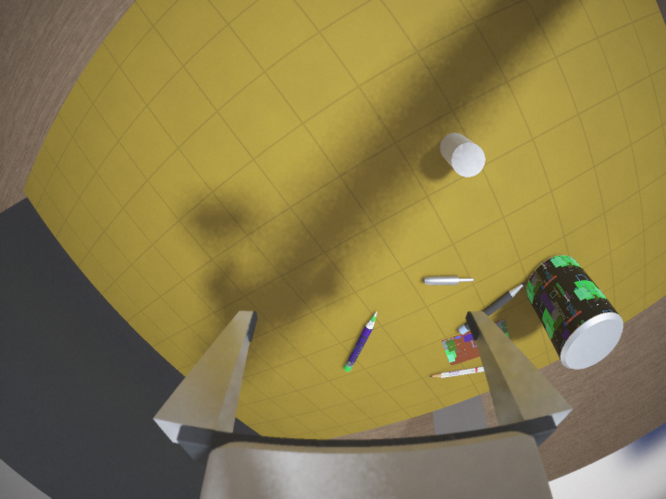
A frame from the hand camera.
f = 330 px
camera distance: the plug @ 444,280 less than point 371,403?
yes

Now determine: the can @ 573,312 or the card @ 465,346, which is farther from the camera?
the card

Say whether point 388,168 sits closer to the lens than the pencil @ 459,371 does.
yes

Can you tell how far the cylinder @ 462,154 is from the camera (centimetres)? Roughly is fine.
23 centimeters

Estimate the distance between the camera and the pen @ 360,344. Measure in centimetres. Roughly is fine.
39 centimeters

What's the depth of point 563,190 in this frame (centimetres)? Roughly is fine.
27 centimeters

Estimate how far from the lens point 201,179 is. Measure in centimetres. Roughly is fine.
31 centimeters

